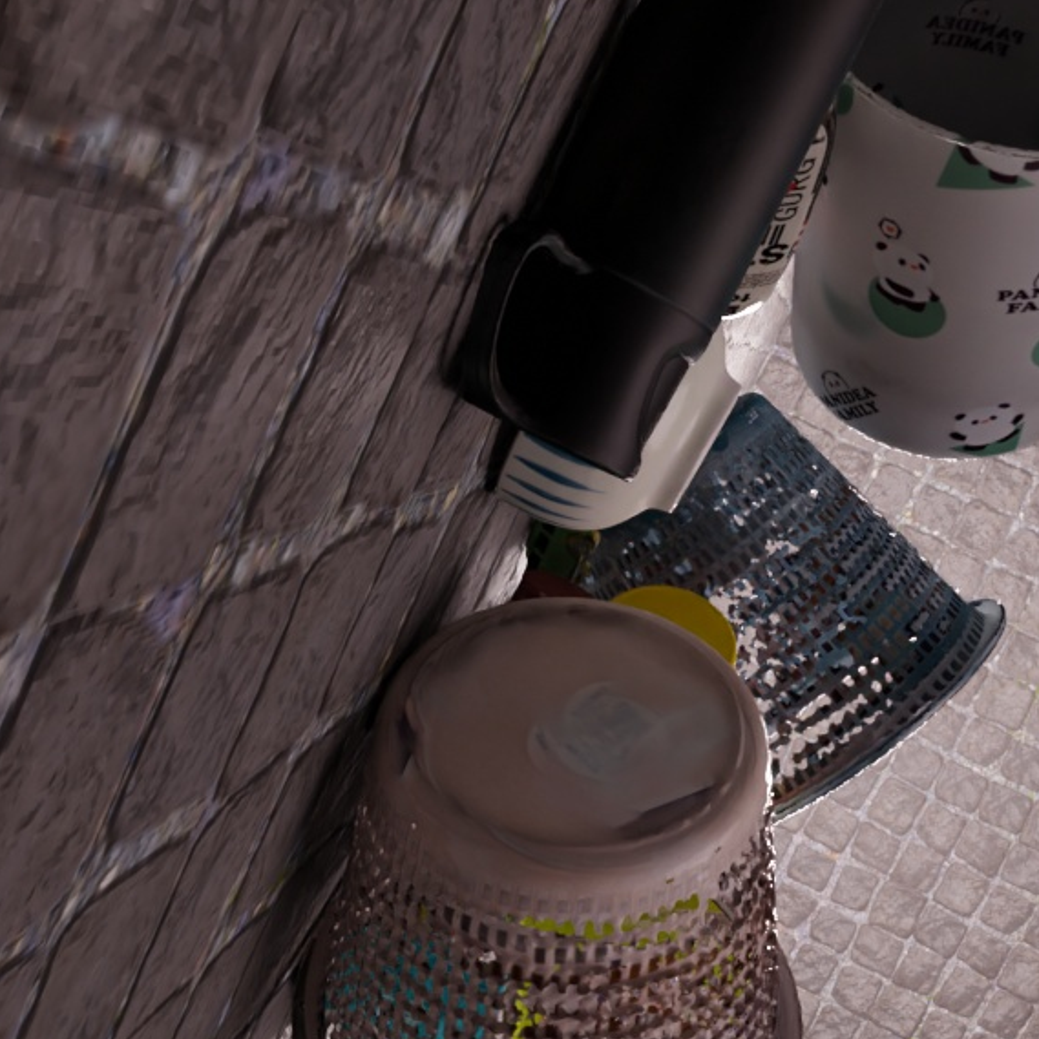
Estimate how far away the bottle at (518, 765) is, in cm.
84.7
